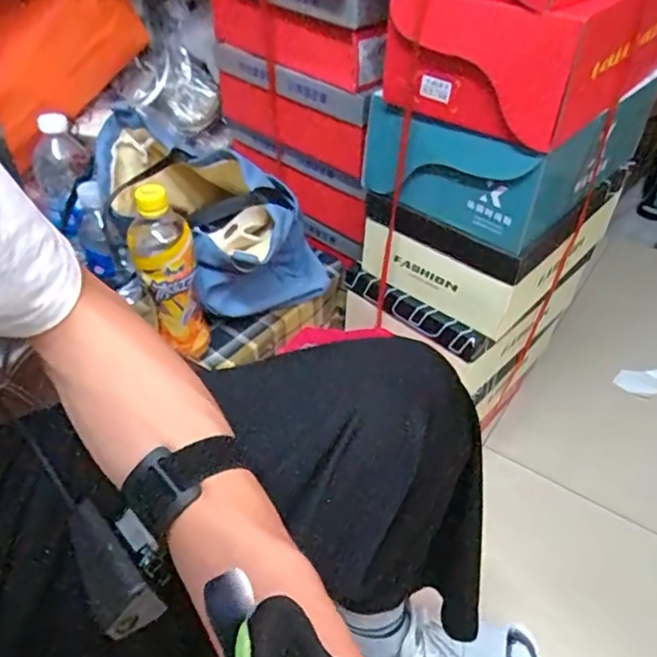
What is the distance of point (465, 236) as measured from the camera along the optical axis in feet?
2.155

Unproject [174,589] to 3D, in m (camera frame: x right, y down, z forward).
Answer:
(-0.081, 0.138, 0.303)

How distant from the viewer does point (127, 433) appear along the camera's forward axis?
1.010 ft

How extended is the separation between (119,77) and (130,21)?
0.272 ft

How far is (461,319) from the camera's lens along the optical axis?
70.5cm

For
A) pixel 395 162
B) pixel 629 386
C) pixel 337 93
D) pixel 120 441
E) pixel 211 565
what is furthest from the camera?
pixel 629 386

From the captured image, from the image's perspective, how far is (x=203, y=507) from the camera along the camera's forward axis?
0.934 feet

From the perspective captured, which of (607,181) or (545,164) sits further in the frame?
(607,181)

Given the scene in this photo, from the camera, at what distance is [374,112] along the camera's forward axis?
667 millimetres

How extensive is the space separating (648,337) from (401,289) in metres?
0.698

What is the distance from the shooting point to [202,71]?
1012 mm

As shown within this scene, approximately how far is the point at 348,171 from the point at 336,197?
64 mm

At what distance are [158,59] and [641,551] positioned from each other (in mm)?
1082

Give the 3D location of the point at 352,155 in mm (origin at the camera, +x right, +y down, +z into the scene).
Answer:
(31, -231, 781)

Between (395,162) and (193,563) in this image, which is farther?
(395,162)

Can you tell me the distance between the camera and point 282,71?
31.39 inches

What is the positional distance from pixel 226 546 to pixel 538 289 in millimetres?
563

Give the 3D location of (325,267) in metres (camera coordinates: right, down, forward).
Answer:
(-0.005, -0.088, 0.846)

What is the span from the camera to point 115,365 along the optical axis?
32.5 cm

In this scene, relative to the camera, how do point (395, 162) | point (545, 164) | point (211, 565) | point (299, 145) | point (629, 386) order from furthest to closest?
point (629, 386) → point (299, 145) → point (395, 162) → point (545, 164) → point (211, 565)

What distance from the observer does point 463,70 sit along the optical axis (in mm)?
538

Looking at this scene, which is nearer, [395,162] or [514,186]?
[514,186]

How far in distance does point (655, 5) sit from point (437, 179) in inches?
9.65
